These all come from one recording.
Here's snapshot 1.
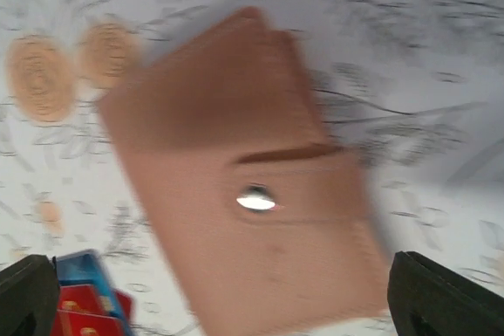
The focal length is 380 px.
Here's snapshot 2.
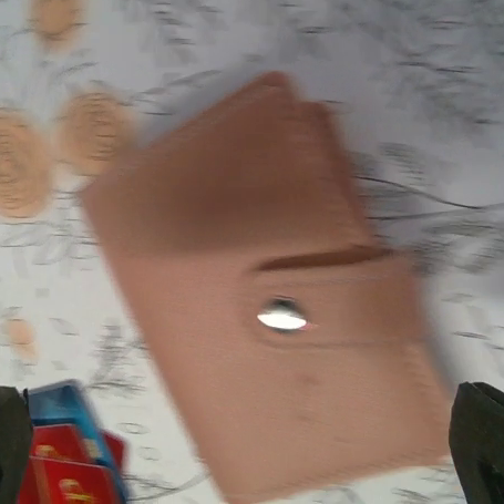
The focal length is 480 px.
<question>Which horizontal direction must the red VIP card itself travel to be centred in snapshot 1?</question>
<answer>right</answer>
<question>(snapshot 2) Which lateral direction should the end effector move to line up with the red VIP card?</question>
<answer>left</answer>
